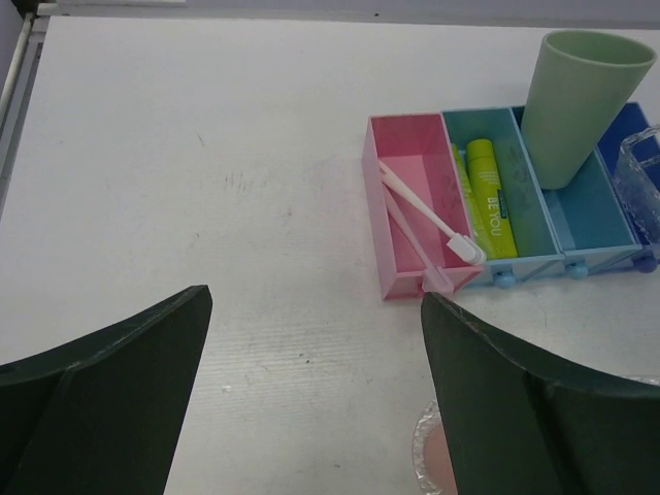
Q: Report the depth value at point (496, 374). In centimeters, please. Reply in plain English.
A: Point (496, 374) lies at roughly 8.3 cm from the camera.
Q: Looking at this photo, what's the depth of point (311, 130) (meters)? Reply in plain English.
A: The z-distance from the camera to point (311, 130) is 0.466 m.
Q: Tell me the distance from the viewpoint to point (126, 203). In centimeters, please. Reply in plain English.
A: The distance between the lens and point (126, 203) is 41.5 cm.
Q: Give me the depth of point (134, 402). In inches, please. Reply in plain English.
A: From the lens, point (134, 402) is about 3.8 in away.
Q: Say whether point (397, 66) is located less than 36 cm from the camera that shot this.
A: no
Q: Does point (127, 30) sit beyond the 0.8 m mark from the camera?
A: no
